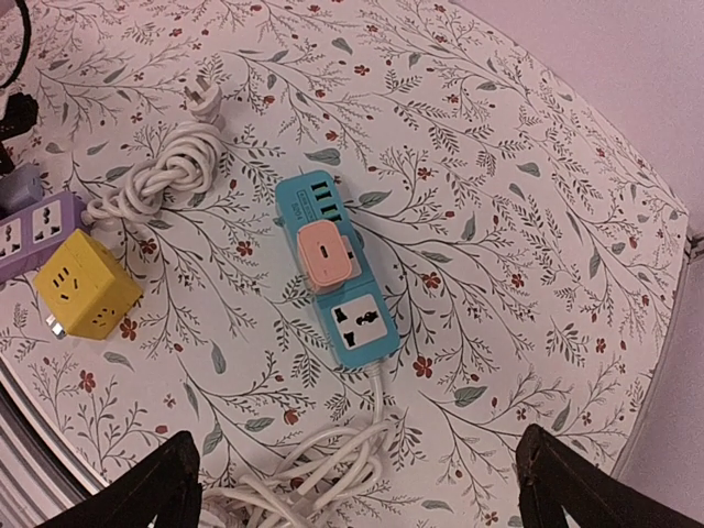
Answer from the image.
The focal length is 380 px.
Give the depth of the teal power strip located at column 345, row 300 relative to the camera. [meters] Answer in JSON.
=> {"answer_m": 0.28}
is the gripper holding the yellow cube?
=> No, it's sitting off to the left.
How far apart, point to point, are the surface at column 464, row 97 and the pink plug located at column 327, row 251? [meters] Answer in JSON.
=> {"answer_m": 0.28}
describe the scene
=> A teal power strip with a pink charger plugged into it lies on a white surface printed with red flowers and grey leaves. To the left are a yellow cube socket and a purple power strip with a bundled white cord. Another tangle of white cable is near the bottom, between two dark gripper fingers.
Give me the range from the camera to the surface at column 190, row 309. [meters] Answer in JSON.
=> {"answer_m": 0.29}
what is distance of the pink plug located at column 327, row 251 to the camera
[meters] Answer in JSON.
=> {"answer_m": 0.24}
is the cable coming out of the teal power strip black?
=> No, it's white.
